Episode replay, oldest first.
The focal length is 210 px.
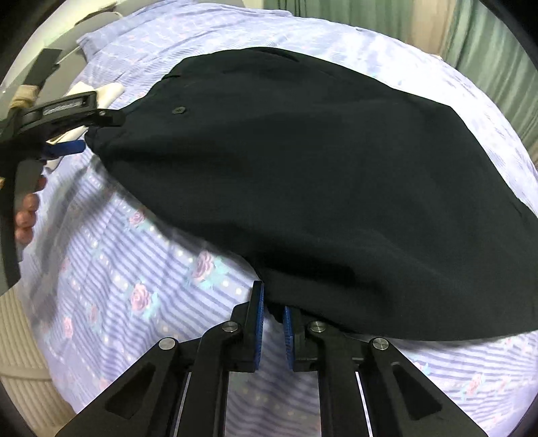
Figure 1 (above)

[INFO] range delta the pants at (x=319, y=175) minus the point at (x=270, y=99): -37 mm
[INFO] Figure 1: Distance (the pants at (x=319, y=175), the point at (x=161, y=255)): 120 mm
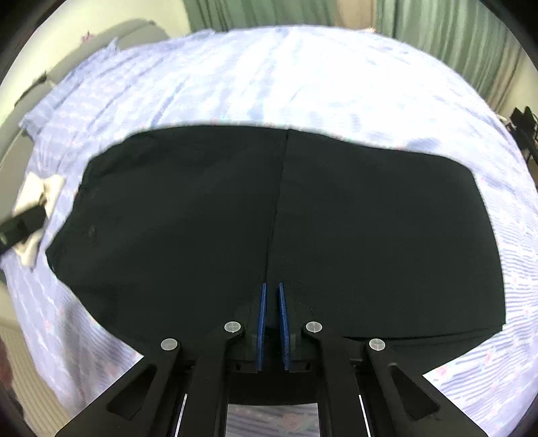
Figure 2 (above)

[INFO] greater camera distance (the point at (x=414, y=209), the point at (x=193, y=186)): the point at (x=193, y=186)
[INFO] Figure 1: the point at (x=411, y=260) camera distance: 100 mm
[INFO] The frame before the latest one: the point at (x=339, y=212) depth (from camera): 119 mm
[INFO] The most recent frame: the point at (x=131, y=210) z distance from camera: 195 mm
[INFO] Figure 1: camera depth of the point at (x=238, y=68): 197 mm
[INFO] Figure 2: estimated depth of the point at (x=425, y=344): 107 mm
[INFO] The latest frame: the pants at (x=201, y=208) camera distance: 180 mm
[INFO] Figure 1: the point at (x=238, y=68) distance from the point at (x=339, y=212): 221 mm
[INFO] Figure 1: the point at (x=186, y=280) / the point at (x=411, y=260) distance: 136 mm
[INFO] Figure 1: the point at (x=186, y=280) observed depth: 121 mm
